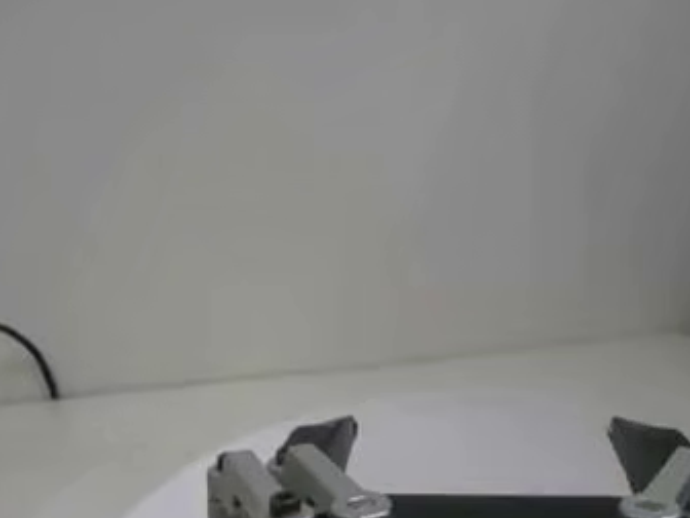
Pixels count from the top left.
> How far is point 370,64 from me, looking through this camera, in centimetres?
62.2
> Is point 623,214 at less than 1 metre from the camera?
Yep.
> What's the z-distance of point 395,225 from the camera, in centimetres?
64.9
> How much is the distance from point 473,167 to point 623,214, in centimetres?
15.4
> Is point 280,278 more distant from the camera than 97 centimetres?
Nope.
